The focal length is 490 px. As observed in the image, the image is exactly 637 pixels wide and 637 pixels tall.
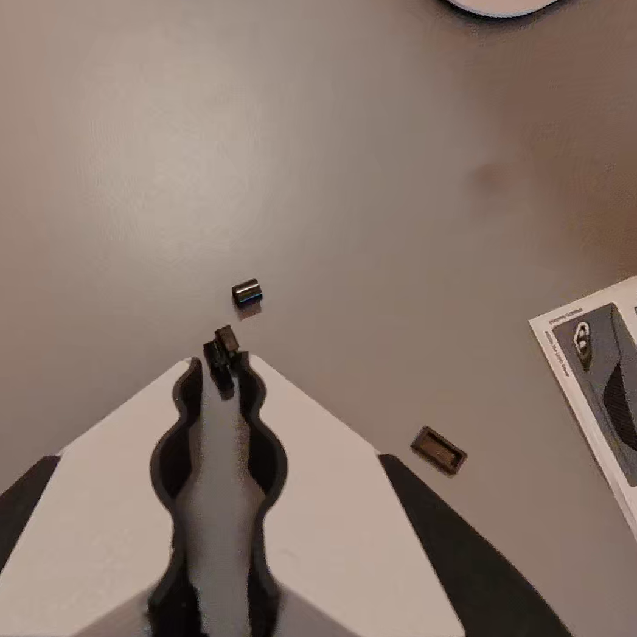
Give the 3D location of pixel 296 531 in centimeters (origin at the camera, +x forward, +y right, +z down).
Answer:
(7.4, -0.4, 3.5)

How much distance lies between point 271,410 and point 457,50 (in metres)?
0.16

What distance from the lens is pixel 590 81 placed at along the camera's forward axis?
0.21 m

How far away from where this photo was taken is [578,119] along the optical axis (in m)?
0.21

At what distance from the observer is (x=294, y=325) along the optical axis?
163 mm

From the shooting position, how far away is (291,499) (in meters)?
0.08

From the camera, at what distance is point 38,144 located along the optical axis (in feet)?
0.53

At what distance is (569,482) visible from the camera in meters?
0.17

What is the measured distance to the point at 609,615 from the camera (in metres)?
0.16

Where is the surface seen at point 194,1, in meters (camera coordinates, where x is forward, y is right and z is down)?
(0.187, -0.047, -0.106)

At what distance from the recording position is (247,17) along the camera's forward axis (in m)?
0.19

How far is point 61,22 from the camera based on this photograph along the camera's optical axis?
17.4 centimetres

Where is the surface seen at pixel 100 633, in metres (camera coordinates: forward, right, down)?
(0.053, -0.028, 0.041)

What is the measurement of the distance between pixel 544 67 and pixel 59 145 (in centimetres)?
17.0
